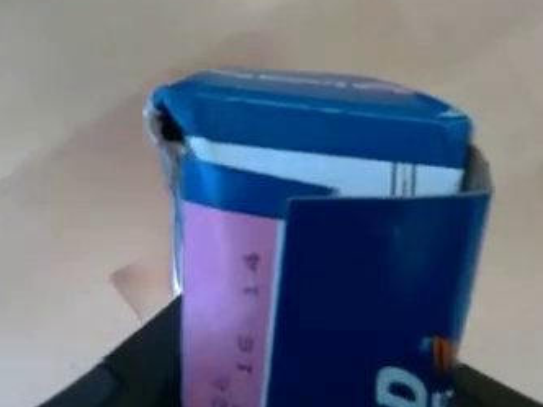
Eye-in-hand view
In this picture, how far from the camera is the spot at pixel [450, 201]?
Answer: 5.7 centimetres
Range to the spot at pixel [388, 177]?
Answer: 5.7 centimetres
How far away does the spot at pixel [172, 103] sit from the point where this was shot?
Answer: 6.0 centimetres
